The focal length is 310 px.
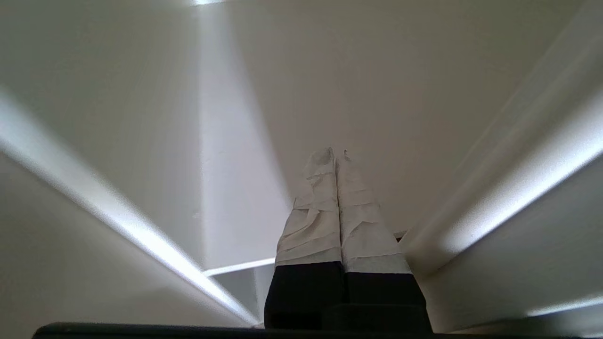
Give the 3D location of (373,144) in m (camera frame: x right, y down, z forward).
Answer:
(0.082, -0.033, 0.350)

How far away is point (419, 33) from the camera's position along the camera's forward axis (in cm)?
42.9

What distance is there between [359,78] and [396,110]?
0.067m

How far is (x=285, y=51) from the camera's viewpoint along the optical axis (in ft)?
1.422

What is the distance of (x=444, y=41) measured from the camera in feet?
1.355

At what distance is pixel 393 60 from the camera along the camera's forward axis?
408 millimetres

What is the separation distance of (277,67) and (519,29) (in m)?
0.345

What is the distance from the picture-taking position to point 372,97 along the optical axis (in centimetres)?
38.2

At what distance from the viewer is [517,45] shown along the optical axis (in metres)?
0.418

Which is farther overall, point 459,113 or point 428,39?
point 428,39

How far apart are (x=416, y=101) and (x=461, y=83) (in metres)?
0.064

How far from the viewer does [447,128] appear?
36.2 centimetres

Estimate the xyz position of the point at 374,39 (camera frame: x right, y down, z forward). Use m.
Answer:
(0.103, -0.187, 0.427)

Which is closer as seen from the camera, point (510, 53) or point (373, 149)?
point (373, 149)

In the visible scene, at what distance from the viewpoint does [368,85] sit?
391mm

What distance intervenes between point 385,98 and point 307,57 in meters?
0.125

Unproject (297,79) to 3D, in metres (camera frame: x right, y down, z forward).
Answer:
(-0.005, -0.124, 0.406)

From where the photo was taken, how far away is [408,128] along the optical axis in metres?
0.363

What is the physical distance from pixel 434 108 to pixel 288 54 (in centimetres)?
20.7

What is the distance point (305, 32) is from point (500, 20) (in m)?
0.268
